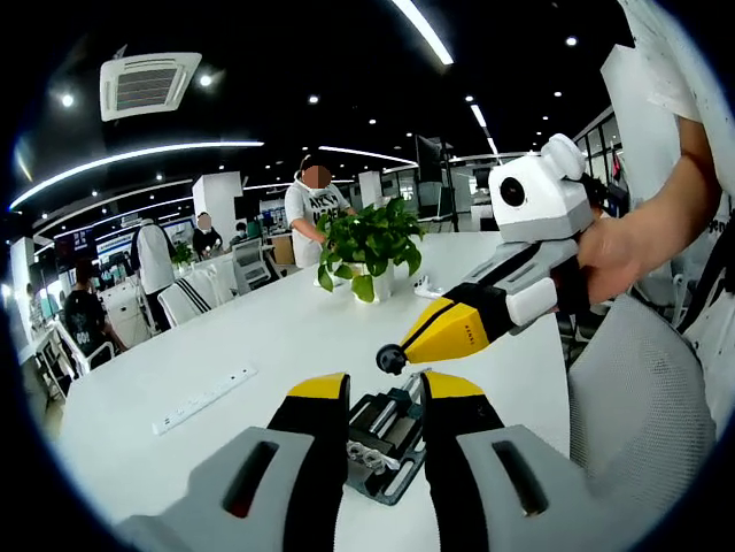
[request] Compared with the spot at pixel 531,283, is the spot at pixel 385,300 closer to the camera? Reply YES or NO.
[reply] NO
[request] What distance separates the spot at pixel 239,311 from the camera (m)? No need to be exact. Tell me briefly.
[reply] Close to 0.82 metres.
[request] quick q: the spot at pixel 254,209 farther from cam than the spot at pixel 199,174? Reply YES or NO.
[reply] NO
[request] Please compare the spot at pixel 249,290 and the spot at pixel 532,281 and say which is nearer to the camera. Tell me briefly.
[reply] Looks like the spot at pixel 532,281.
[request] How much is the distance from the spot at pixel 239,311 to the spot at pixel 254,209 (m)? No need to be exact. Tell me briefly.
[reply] roughly 3.33 metres
